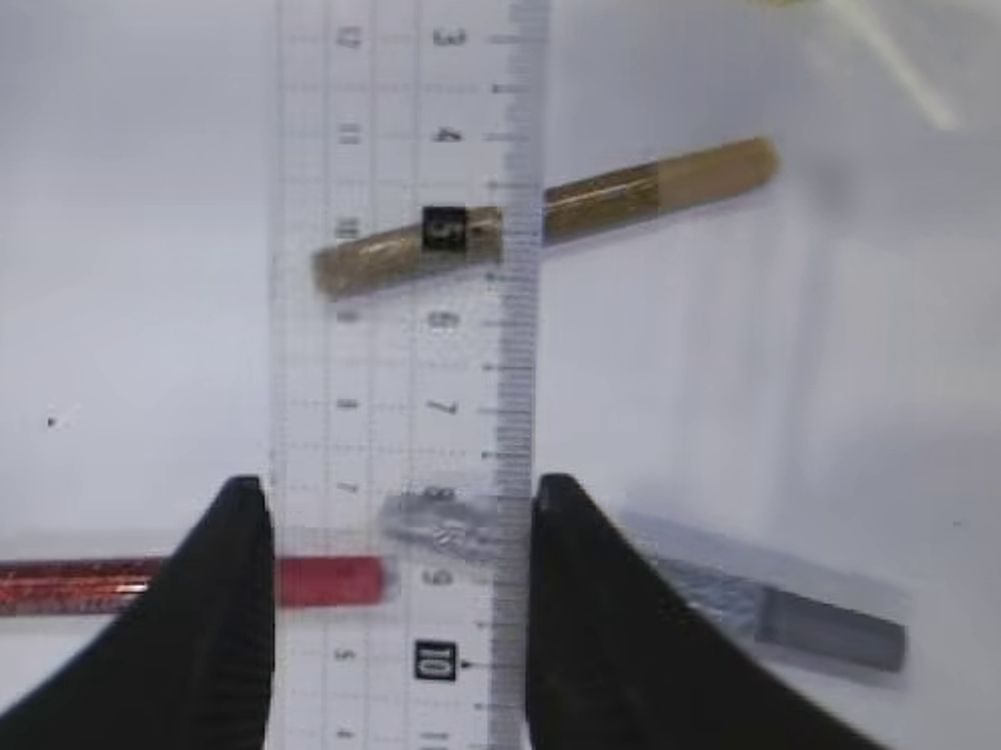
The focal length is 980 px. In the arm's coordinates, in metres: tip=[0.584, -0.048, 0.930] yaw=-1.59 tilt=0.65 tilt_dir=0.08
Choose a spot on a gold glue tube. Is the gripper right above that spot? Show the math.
Gold glue tube: pixel (652, 189)
Where the gripper would land: (396, 503)
Error right in the image ≈ 0.063 m
Error up in the image ≈ 0.085 m
Image right, in the arm's axes = (cos(yaw), sin(yaw)) = (cos(-1.59), sin(-1.59)) = (-0.019, -1.000)
Image up, in the arm's axes = (-sin(yaw), cos(yaw)) = (1.000, -0.019)
Move = error right × image right + error up × image up = 0.063 × (-0.019, -1.000) + 0.085 × (1.000, -0.019) = (0.084, -0.065) m
New position = tip + move = (0.584, -0.048) + (0.084, -0.065) = (0.668, -0.113) m
Length of the move = √(0.084² + (-0.065)²) = 0.106 m
Lined up (within 0.02 m)? 0.106 ≥ 0.02, so no
